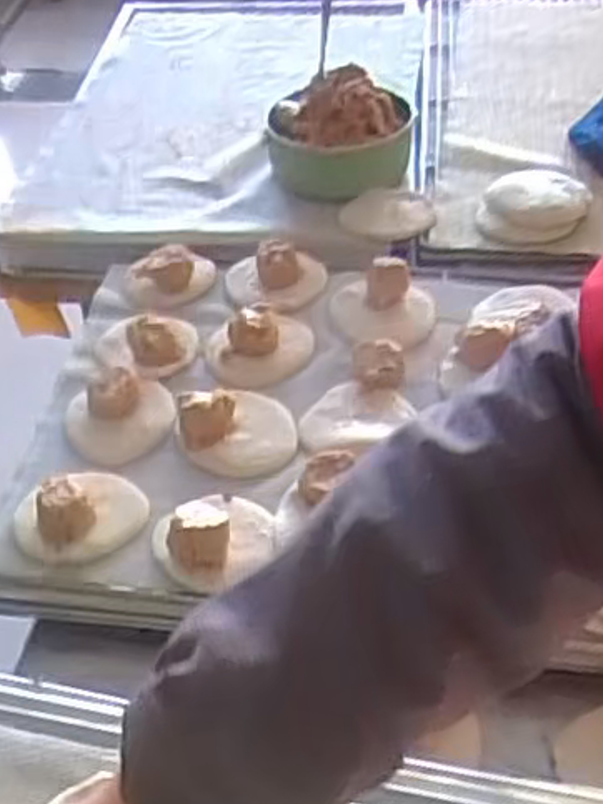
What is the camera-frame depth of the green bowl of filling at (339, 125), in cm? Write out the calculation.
Edge pixels: (264, 133), (412, 133)
Actual size across the view ~ 14.6 cm
Apparent size = 412 - 264 = 148 px
Focal length ~ 1060 px
Depth = focal length * actual size / apparent size = 1060 * 14.6 / 148 = 104.6 cm
